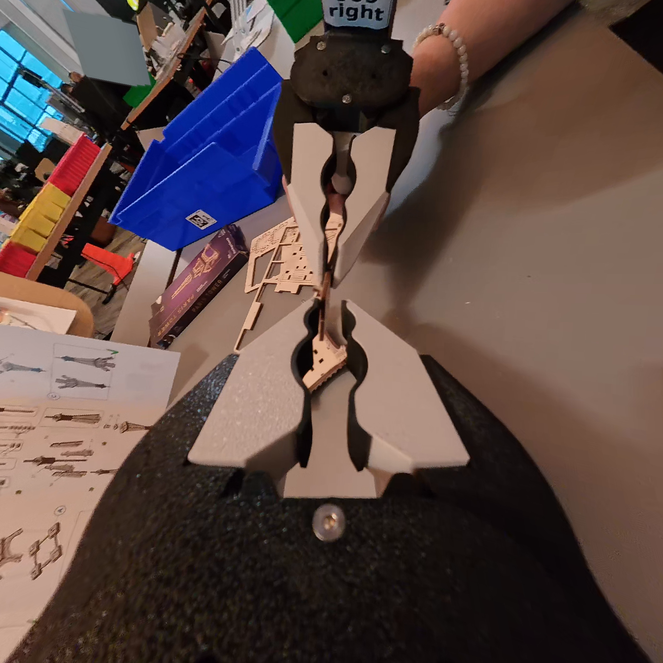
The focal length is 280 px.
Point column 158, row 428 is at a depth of 7cm.
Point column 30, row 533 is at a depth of 25cm.
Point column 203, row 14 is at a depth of 274cm.
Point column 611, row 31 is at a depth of 22cm.
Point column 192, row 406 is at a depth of 8cm.
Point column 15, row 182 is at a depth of 165cm.
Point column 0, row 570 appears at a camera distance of 24cm.
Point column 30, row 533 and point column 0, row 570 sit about 3cm from each other.
